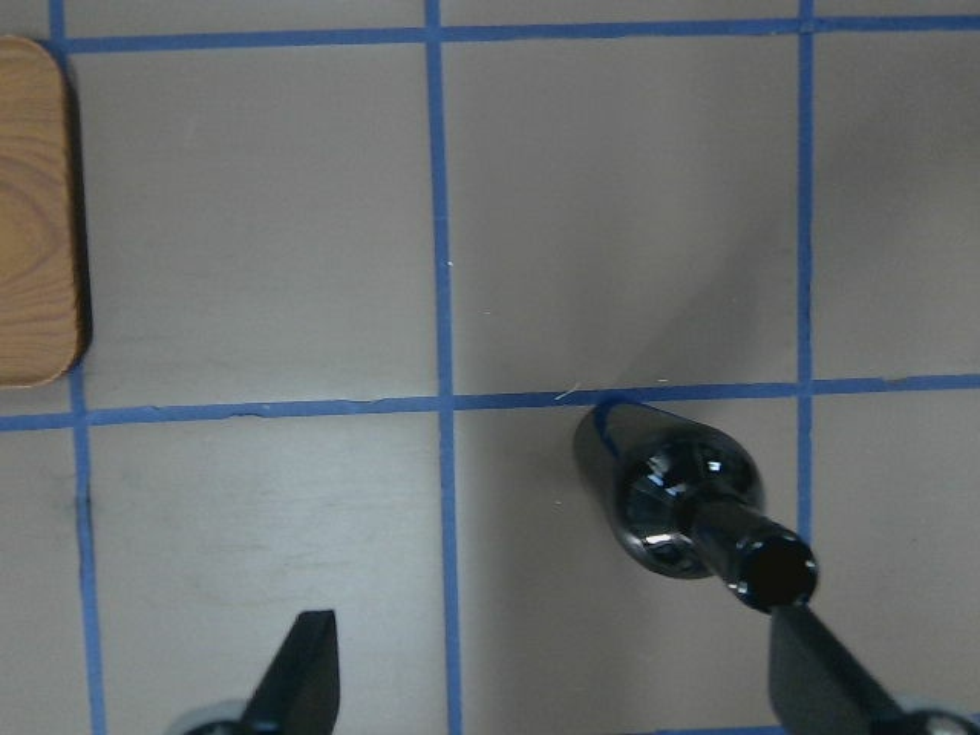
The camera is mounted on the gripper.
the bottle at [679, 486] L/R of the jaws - right
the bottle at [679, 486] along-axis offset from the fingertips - 15 centimetres
